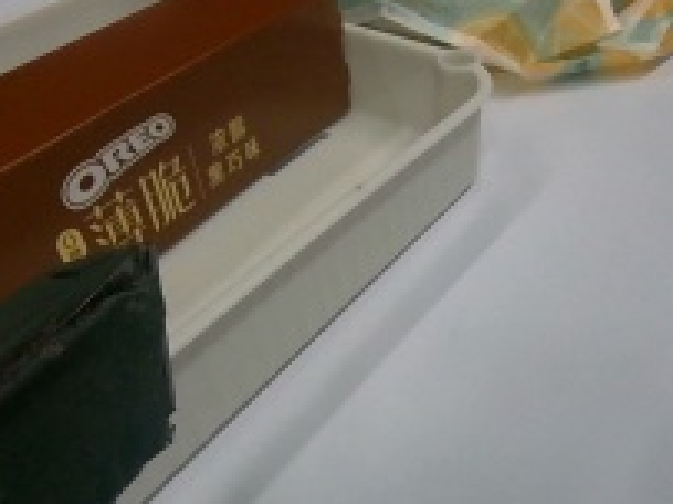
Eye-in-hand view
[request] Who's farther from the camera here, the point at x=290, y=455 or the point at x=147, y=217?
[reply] The point at x=147, y=217
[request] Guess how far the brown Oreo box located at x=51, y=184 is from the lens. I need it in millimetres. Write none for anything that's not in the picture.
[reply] 212mm
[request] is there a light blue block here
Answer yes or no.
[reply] No
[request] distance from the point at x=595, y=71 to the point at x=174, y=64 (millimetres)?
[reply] 189mm
